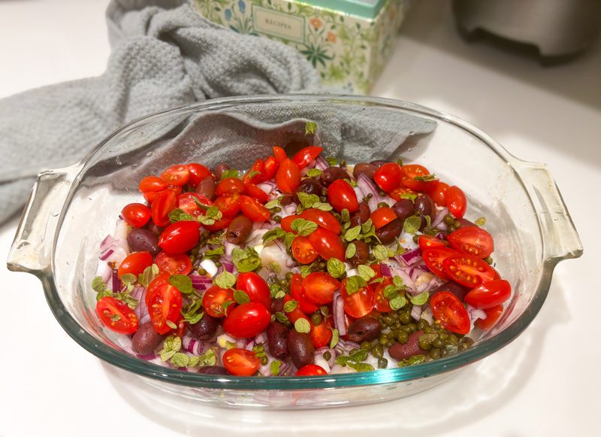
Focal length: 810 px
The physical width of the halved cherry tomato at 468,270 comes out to 19 millimeters.
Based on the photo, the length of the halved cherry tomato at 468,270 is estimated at 33 millimeters.
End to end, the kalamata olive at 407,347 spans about 24 millimeters.
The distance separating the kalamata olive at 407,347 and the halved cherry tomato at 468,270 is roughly 64 millimeters.
